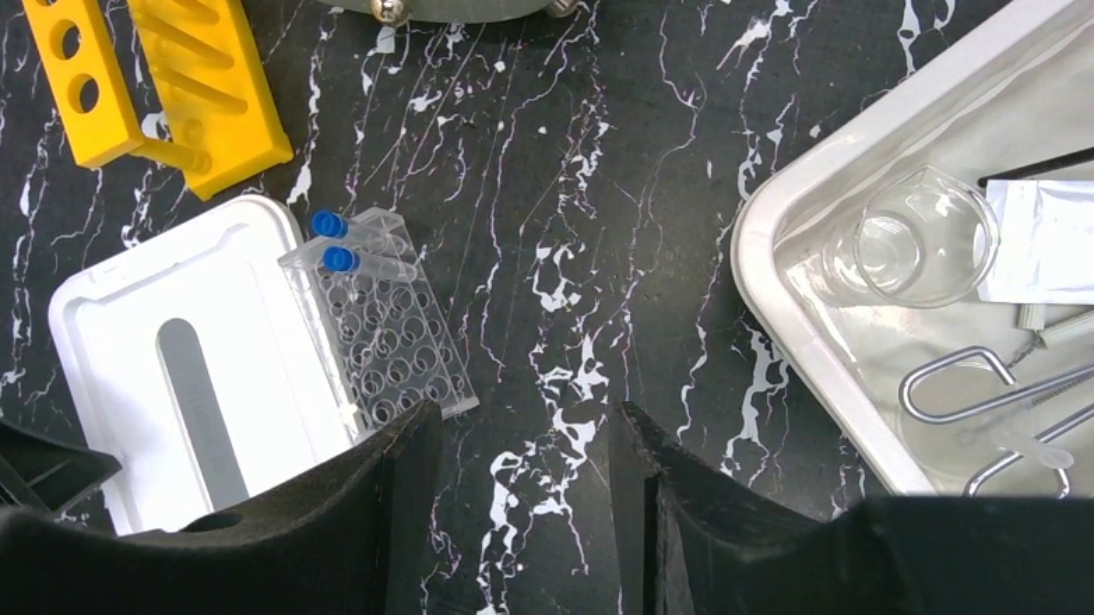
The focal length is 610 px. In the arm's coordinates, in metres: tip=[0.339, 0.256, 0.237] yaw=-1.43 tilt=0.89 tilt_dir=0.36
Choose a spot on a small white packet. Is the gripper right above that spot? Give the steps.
Small white packet: pixel (1072, 222)
Going straight down, the gripper lands at: (632, 364)
Error right in the image ≈ 0.214 m
Error up in the image ≈ 0.071 m
Image right, in the arm's axes = (cos(yaw), sin(yaw)) = (cos(-1.43), sin(-1.43)) = (0.140, -0.990)
Image up, in the arm's axes = (-sin(yaw), cos(yaw)) = (0.990, 0.140)
Move = error right × image right + error up × image up = 0.214 × (0.140, -0.990) + 0.071 × (0.990, 0.140) = (0.100, -0.202) m
Goal = tip + move = (0.339, 0.256) + (0.100, -0.202) = (0.439, 0.054) m
Distance to move = √(0.100² + (-0.202)²) = 0.225 m
Lined up (within 0.02 m)? 0.225 ≥ 0.02, so no
